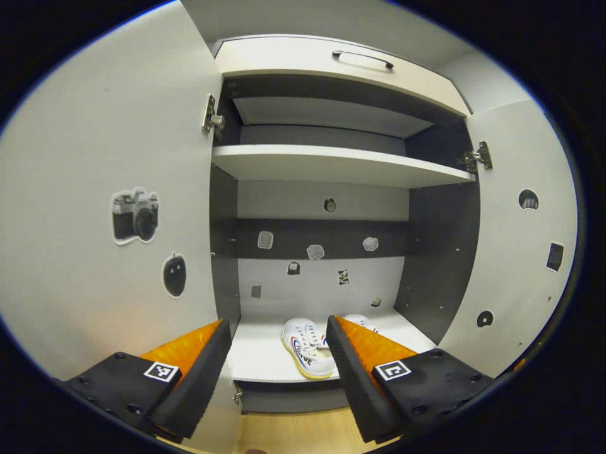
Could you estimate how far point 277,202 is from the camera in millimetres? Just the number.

396

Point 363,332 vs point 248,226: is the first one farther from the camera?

no

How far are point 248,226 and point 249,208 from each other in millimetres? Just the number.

40

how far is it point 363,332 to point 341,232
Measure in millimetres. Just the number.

326

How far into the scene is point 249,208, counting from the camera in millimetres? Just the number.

388

